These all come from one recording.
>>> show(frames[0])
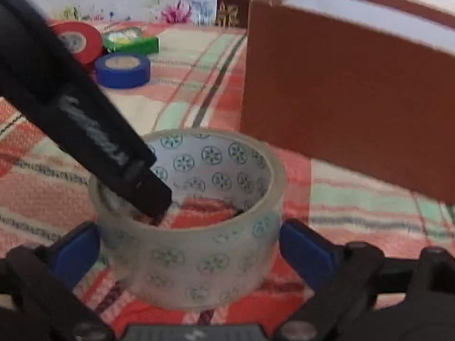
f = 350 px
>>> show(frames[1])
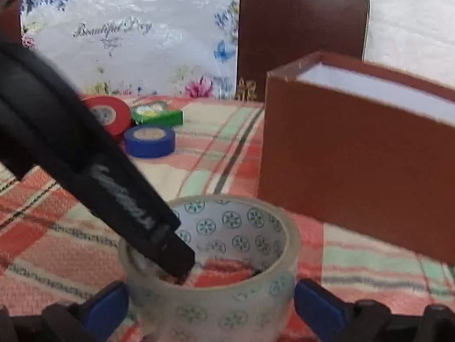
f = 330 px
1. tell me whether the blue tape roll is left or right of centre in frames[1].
left
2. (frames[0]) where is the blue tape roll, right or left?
left
